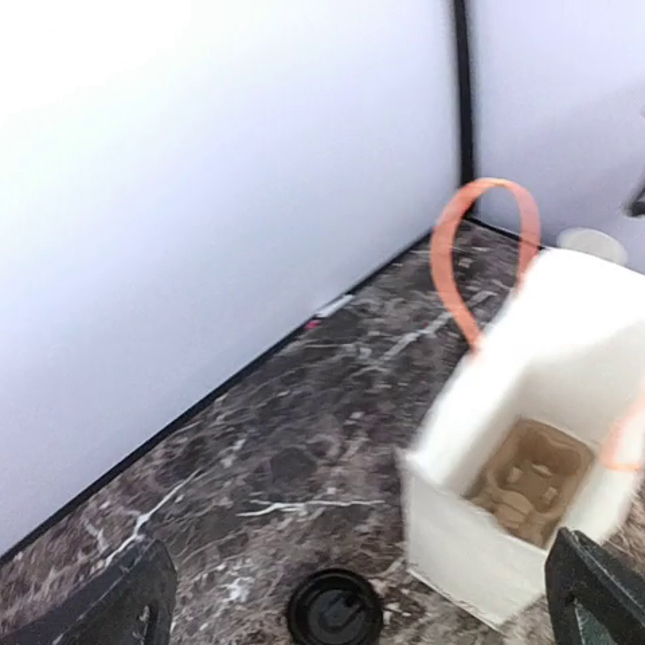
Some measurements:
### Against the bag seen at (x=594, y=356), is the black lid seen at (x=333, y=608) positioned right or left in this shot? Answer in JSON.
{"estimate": "left"}

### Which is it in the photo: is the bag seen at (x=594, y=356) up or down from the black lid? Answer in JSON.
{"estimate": "up"}

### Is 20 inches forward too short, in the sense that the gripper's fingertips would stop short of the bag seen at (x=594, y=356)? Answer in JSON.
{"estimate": false}

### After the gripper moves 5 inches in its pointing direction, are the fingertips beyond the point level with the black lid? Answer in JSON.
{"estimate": false}

